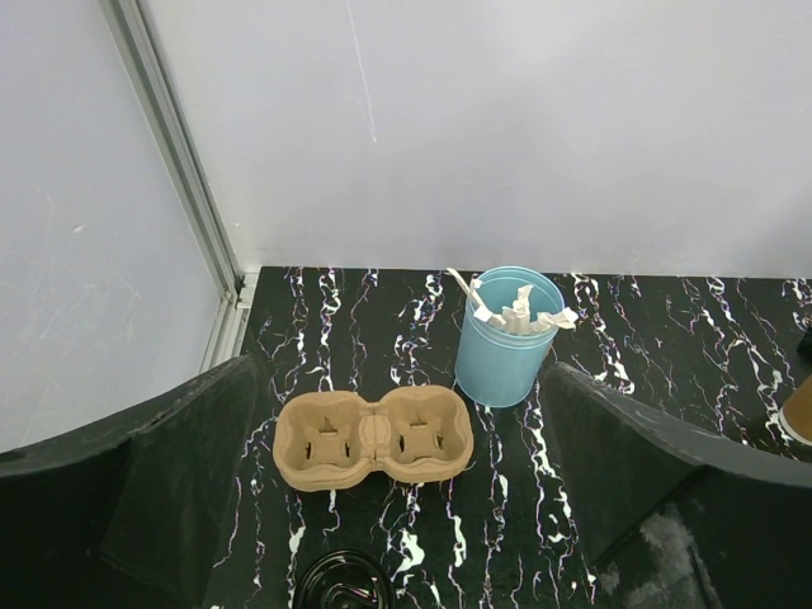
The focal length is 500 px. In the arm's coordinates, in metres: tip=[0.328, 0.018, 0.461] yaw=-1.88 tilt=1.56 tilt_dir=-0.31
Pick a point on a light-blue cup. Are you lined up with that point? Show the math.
Light-blue cup: at (497, 367)
Going straight down, the gripper lands: below the picture
Error right in the picture ~ 0.112 m
Error up in the picture ~ 0.234 m
Picture right, in the arm's axes = (cos(yaw), sin(yaw)) = (cos(-1.88), sin(-1.88)) = (-0.304, -0.953)
Picture up, in the arm's axes = (-sin(yaw), cos(yaw)) = (0.953, -0.304)
Move = error right * picture right + error up * picture up = 0.112 * (-0.304, -0.953) + 0.234 * (0.953, -0.304) = (0.189, -0.178) m
Goal = tip + move = (0.328, 0.018) + (0.189, -0.178) = (0.517, -0.160) m
Length of the move = sqrt(0.189**2 + (-0.178)**2) = 0.260 m
Lined up (within 0.02 m)? 0.260 >= 0.02, so no
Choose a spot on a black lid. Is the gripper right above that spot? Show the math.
Black lid: at (345, 580)
Going straight down, the gripper lands: below the picture
Error right in the picture ~ -0.044 m
Error up in the picture ~ 0.013 m
Picture right, in the arm's axes = (cos(yaw), sin(yaw)) = (cos(-1.88), sin(-1.88)) = (-0.304, -0.953)
Picture up, in the arm's axes = (-sin(yaw), cos(yaw)) = (0.953, -0.304)
Move = error right * picture right + error up * picture up = -0.044 * (-0.304, -0.953) + 0.013 * (0.953, -0.304) = (0.026, 0.038) m
Goal = tip + move = (0.328, 0.018) + (0.026, 0.038) = (0.354, 0.056) m
Length of the move = sqrt(0.026**2 + 0.038**2) = 0.046 m
Lined up (within 0.02 m)? 0.046 >= 0.02, so no
